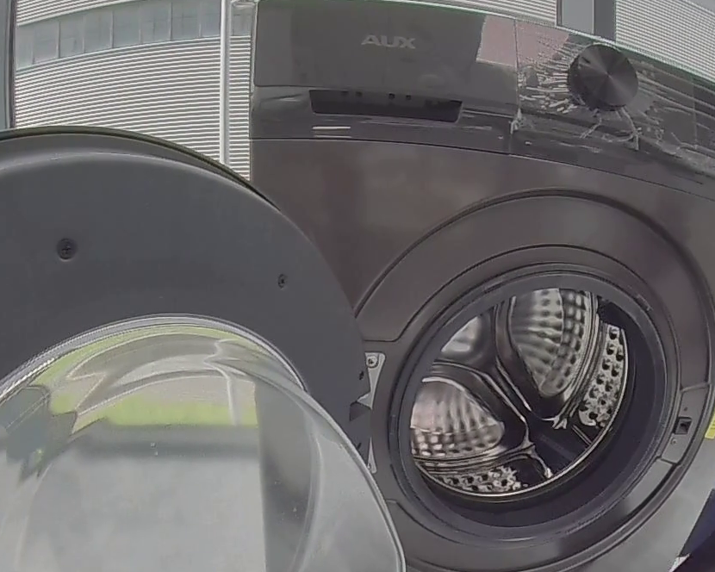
The range from the camera to point (562, 367) is 74.7 centimeters.
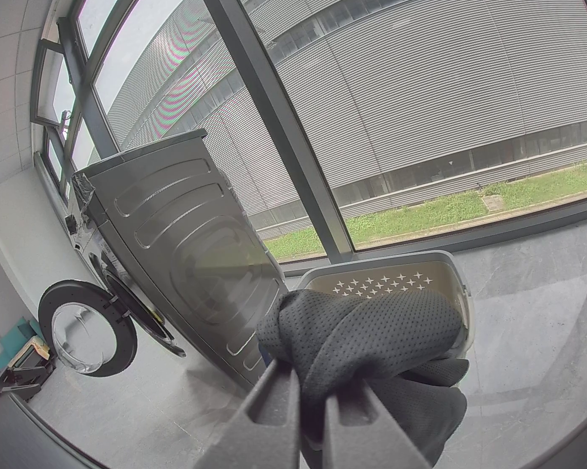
The range from the camera to point (190, 412) is 69.5 centimeters.
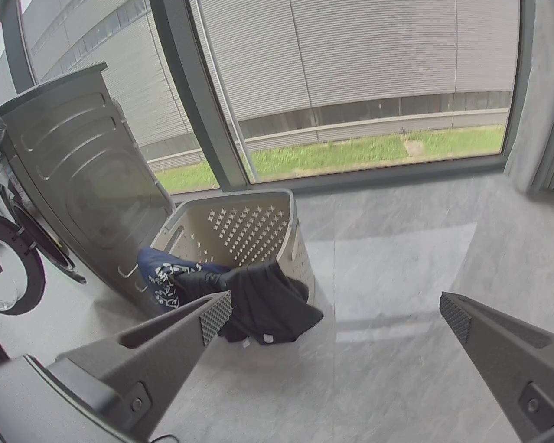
The range from the camera to point (361, 246) is 80.1 centimeters.
